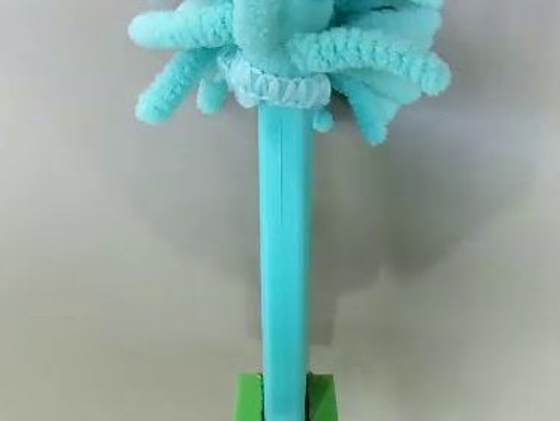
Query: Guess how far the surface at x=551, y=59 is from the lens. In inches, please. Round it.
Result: approx. 6 inches
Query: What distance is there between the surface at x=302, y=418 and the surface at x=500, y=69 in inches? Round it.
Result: approx. 4 inches
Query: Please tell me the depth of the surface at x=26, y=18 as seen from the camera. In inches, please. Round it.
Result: approx. 6 inches
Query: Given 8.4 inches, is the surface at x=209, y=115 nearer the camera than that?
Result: yes
